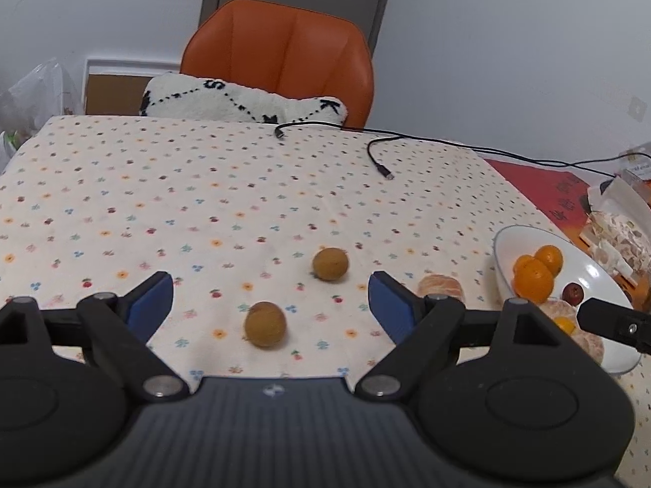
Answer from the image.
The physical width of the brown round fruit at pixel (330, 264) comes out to 1.1 in.
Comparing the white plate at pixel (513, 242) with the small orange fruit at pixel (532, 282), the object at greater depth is the white plate.
